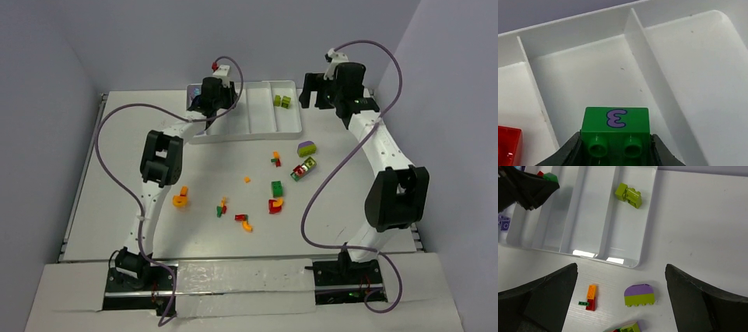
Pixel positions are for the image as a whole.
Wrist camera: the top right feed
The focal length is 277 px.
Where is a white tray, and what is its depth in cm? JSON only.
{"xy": [636, 19], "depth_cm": 19.5}
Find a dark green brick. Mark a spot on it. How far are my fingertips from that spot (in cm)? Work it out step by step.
Where the fingertips would meet: pixel (617, 138), depth ≈ 14.9 cm
Dark green brick: pixel (615, 142), depth ≈ 13.0 cm
Forward = object depth - fingertip depth = 13.0 - 14.9 = -1.9 cm
Right of the fingertips ≈ 0.0 cm
Down from the fingertips ≈ 0.0 cm
Straight-line distance = sqrt(forward^2 + right^2 + down^2) = sqrt((-1.9)^2 + 0.0^2 + 0.0^2) = 1.9 cm
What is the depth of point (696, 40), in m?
0.236
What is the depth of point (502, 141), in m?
0.162
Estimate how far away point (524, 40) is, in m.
0.180
